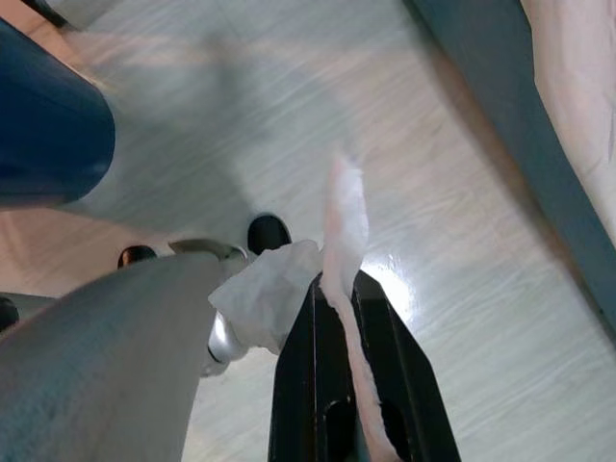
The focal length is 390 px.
Is the spot at (x=360, y=421) nearer to the camera than the spot at (x=304, y=42), or the other way round?
Answer: The closer one is the spot at (x=360, y=421).
If you measured straight from the spot at (x=360, y=421) to the spot at (x=304, y=42) with a ruler, what would you get?
Answer: Best guess: 63 cm.
Of the two, the spot at (x=232, y=289) and the spot at (x=135, y=226), which one is farther back?
Answer: The spot at (x=135, y=226) is the more distant one.
What's the camera depth reading for the spot at (x=81, y=106)?
Answer: 53 cm or so.
If I'm looking through this camera, how far away is the spot at (x=114, y=239)?
Answer: It's about 61 cm away.
How far is the spot at (x=404, y=283) from where the picture was taken?
Answer: Estimated at 63 cm.
Calculate the distance from the spot at (x=135, y=226) to the spot at (x=232, y=289).
Answer: About 54 cm.
